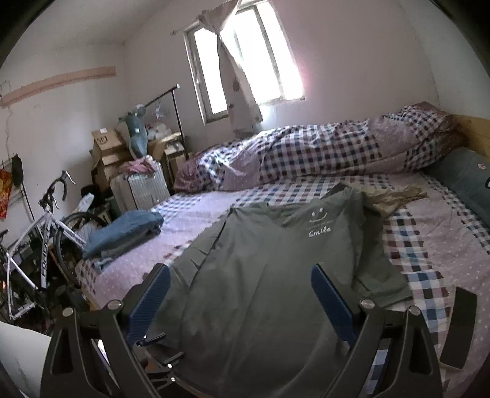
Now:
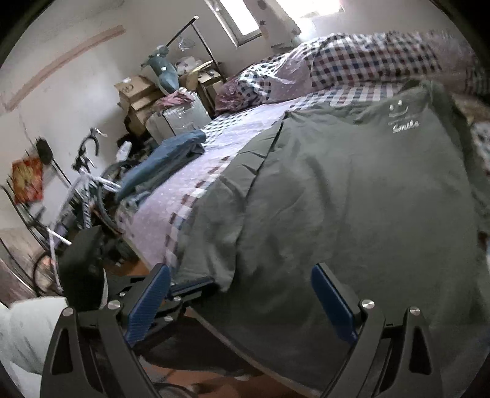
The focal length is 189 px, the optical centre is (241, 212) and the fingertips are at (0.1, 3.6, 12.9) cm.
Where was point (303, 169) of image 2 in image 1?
[232, 268]
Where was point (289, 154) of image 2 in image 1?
[225, 254]
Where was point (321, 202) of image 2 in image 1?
[239, 294]
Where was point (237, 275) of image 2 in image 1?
[181, 338]
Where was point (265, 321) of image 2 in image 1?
[202, 363]
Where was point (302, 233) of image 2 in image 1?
[225, 312]
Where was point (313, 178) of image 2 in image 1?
[236, 277]
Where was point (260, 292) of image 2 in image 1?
[199, 346]
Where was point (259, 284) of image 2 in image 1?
[198, 342]
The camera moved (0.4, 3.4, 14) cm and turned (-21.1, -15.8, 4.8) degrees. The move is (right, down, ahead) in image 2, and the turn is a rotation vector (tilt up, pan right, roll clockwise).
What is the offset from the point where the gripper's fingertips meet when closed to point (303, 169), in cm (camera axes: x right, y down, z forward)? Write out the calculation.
In image 1: (232, 268)
Lens distortion: too large to triangulate
Depth ≈ 26.6 cm
Right of the camera ≈ 9.2 cm
Down from the camera ≈ -6.5 cm
Offset = (right, down, depth) - fingertips = (9.2, -6.5, 26.6) - (0.1, 3.6, 12.9) = (9.1, -10.1, 13.7) cm
If I closed now, would that point be between the fingertips? no
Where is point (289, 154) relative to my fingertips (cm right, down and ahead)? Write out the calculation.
In image 1: (225, 254)
Lens distortion: too large to triangulate
Depth ≈ 32.2 cm
Right of the camera ≈ 8.7 cm
Down from the camera ≈ -10.5 cm
Offset = (right, down, depth) - fingertips = (8.7, -10.5, 32.2) - (0.1, 3.6, 12.9) = (8.6, -14.1, 19.3) cm
If I closed now, would that point be between the fingertips? no
